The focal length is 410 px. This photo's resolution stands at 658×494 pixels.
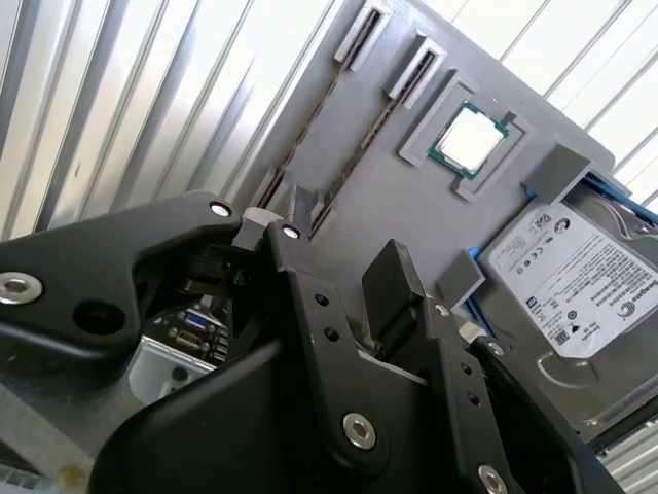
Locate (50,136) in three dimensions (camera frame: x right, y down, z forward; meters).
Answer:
(-0.179, -0.071, 0.261)

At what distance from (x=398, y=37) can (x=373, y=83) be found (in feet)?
0.09

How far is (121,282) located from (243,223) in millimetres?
51

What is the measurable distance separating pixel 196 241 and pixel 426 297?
72mm

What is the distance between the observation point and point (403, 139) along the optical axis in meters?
0.26

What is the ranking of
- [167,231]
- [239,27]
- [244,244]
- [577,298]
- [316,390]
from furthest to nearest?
1. [239,27]
2. [577,298]
3. [244,244]
4. [167,231]
5. [316,390]

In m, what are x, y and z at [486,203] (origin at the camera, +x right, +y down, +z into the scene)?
(0.110, -0.030, 0.281)

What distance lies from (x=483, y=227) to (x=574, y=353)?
0.11 meters

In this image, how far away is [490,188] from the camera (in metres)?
0.28

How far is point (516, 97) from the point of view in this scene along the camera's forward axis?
248 millimetres

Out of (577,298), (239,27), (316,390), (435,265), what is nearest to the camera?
(316,390)

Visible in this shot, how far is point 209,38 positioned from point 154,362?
202 millimetres

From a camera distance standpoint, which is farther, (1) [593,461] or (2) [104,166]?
(2) [104,166]

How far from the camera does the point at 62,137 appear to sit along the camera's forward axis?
0.856 ft

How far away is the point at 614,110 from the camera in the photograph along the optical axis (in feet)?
0.85

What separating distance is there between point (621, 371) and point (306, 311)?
17.1 centimetres

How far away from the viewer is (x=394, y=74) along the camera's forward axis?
0.23 meters

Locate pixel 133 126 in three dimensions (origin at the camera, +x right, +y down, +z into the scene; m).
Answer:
(-0.124, -0.077, 0.258)

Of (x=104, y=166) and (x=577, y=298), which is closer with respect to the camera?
(x=577, y=298)

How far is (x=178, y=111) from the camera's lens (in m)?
0.25

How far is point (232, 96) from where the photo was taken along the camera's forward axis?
25.0 centimetres

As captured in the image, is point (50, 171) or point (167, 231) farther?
point (50, 171)

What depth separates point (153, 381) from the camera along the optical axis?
0.827 ft
